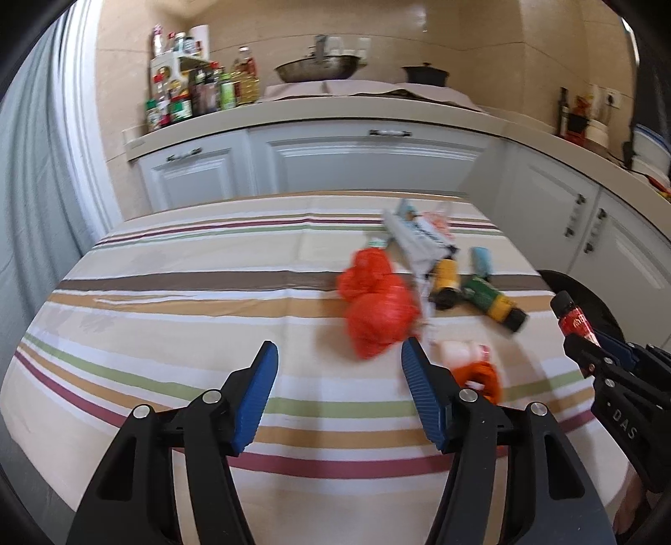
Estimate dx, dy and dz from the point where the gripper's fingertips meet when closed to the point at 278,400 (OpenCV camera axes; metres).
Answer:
(-0.040, 0.044, 0.026)

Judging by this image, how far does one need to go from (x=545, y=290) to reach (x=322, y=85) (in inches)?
31.90

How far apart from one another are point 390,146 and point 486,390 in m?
0.698

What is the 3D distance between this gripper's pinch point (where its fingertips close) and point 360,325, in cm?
3.8

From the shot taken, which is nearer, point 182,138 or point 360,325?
point 360,325

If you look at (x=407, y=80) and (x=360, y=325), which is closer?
(x=360, y=325)

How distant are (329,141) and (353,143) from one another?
0.067 metres

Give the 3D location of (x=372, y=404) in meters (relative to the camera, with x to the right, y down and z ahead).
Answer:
(0.021, 0.080, 0.154)

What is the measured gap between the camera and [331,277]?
256 mm

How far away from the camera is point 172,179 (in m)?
0.629

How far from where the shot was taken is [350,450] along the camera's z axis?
130 mm

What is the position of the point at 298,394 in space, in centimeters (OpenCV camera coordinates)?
(-2.8, 7.6, 16.0)

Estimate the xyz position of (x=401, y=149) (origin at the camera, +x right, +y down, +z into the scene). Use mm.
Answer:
(179, -384, 660)

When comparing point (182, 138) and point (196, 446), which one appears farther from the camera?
point (182, 138)

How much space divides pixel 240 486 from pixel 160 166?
2.747 feet

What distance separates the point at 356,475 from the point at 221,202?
0.477 meters

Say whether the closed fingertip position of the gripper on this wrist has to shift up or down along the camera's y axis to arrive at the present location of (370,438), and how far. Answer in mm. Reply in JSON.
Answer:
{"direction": "down", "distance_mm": 61}

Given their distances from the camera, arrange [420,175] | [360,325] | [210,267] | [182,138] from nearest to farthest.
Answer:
1. [360,325]
2. [210,267]
3. [182,138]
4. [420,175]

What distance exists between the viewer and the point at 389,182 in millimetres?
729

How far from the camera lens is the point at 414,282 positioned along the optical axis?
0.249 meters

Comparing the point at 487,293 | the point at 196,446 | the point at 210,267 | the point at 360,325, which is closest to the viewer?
the point at 196,446

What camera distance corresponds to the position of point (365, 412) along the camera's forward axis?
15.0 cm

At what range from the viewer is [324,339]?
0.647ft

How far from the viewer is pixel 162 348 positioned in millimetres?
183

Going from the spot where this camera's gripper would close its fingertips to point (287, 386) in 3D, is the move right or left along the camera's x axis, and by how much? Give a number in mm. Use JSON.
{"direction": "left", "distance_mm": 35}

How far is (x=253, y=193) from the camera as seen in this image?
2.324ft

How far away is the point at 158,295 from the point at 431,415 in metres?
0.286
